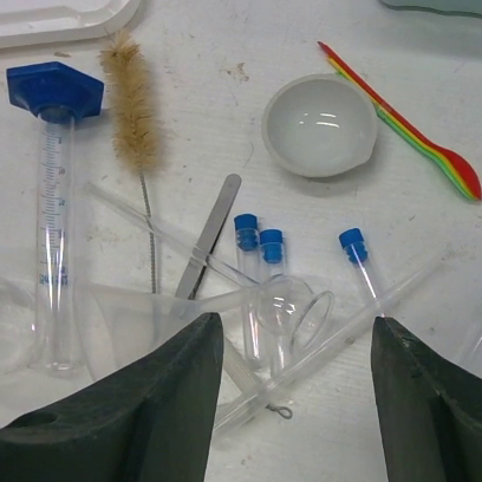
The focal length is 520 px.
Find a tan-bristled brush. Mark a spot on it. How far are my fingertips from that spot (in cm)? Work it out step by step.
Where the fingertips would meet: pixel (295, 325), depth ≈ 14.9 cm
Tan-bristled brush: pixel (137, 138), depth ≈ 30.1 cm
Ahead = object depth - fingertip depth = 30.1 - 14.9 = 15.2 cm
Right of the fingertips ≈ -9.6 cm
Down from the fingertips ≈ -9.1 cm
Straight-line distance = sqrt(ahead^2 + right^2 + down^2) = sqrt(15.2^2 + (-9.6)^2 + (-9.1)^2) = 20.1 cm
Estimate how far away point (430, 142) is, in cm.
30.1
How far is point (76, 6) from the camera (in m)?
0.35
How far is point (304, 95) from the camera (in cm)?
29.8
